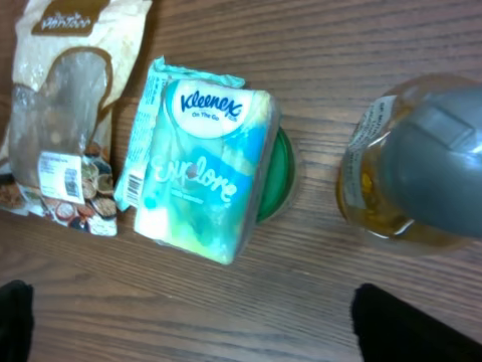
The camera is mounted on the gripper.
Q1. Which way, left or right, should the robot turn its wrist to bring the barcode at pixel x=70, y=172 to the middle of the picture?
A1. left

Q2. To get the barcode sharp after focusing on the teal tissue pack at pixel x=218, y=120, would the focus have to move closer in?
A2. no

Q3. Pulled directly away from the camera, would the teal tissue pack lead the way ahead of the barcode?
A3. no

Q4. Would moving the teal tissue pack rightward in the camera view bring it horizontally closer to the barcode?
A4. no

